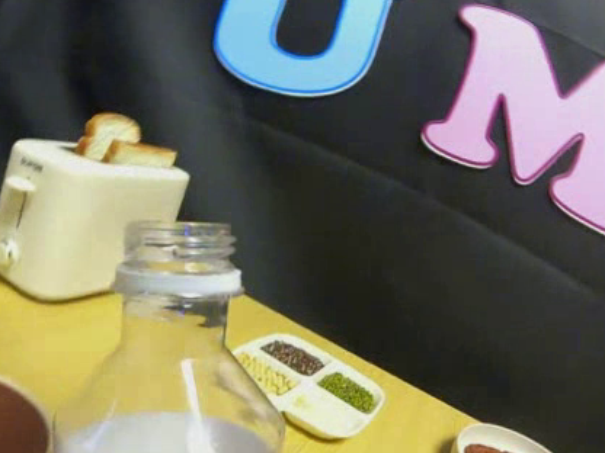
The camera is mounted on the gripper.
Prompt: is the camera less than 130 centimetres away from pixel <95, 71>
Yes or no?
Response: yes

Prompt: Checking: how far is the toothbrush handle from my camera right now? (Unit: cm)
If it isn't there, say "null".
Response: null

